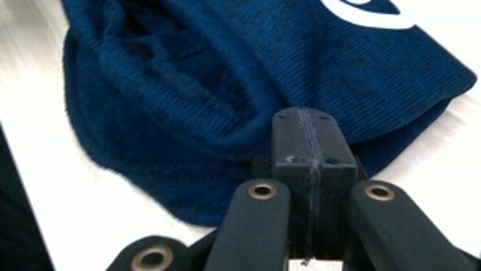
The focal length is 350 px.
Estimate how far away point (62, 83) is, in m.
0.239
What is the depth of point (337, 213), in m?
0.080
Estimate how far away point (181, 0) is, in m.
0.177
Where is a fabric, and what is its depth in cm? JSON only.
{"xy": [220, 38], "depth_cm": 16.3}
